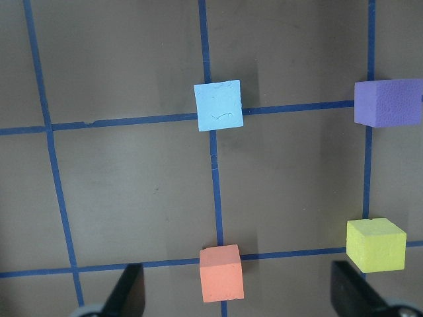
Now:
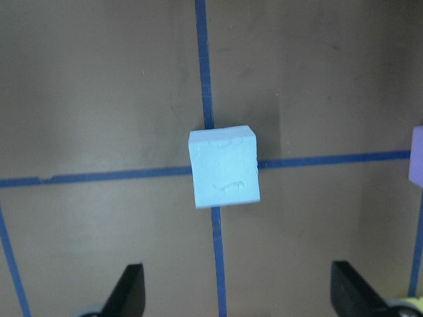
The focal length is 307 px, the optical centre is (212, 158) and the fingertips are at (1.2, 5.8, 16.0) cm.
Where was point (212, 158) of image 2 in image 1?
[210, 95]
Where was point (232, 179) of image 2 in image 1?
[224, 111]
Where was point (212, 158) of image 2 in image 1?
[210, 96]
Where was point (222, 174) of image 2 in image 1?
[217, 107]
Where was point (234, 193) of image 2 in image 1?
[226, 120]
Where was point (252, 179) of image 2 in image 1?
[237, 110]
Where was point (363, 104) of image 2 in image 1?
[317, 66]
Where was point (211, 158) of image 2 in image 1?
[209, 95]
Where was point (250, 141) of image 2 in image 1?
[236, 83]
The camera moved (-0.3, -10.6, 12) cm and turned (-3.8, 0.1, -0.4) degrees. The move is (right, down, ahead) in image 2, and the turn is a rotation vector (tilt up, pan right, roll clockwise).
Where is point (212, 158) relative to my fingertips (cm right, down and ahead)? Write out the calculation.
In image 1: (210, 95)
Lens distortion: small
Corrected for the turn = (210, 95) rotated by (3.8, -0.1, 0.4) degrees = (210, 73)
Shift in y = 73 - 158 = -85 px
Pixels from centre = 73 - 158 = -85 px
Depth = (focal length * move down - pixels from centre * move ahead) / shift = (307 * (-10.6) - (-85) * 12) / (-85) = (-3254.2 - (-1020)) / (-85) = -2234.2 / (-85) = 26.3 cm
Right of the camera = (x - centre x) * depth / focal length = (212 - 212) * 26.3 / 307 = 0.0 cm
Down from the camera = (y - centre y) * depth / focal length = (158 - 158) * 26.3 / 307 = 0.0 cm
Offset = (right, down, depth) - fingertips = (0.0, 0.0, 26.3) - (1.2, 5.8, 16.0) = (-1.2, -5.8, 10.3) cm
Is that point where the fingertips would close? no
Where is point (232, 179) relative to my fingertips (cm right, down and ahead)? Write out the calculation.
In image 1: (224, 111)
Lens distortion: small
Corrected for the turn = (224, 111) rotated by (3.8, -0.1, 0.4) degrees = (224, 90)
Shift in y = 90 - 179 = -89 px
Pixels from centre = 90 - 158 = -68 px
Depth = (focal length * move down - pixels from centre * move ahead) / shift = (307 * (-10.6) - (-68) * 12) / (-89) = (-3254.2 - (-816)) / (-89) = -2438.2 / (-89) = 27.4 cm
Right of the camera = (x - centre x) * depth / focal length = (232 - 212) * 27.4 / 307 = 1.8 cm
Down from the camera = (y - centre y) * depth / focal length = (179 - 158) * 27.4 / 307 = 1.9 cm
Offset = (right, down, depth) - fingertips = (1.8, 1.9, 27.4) - (1.2, 5.8, 16.0) = (0.6, -3.9, 11.4) cm
Is that point where the fingertips would close? no
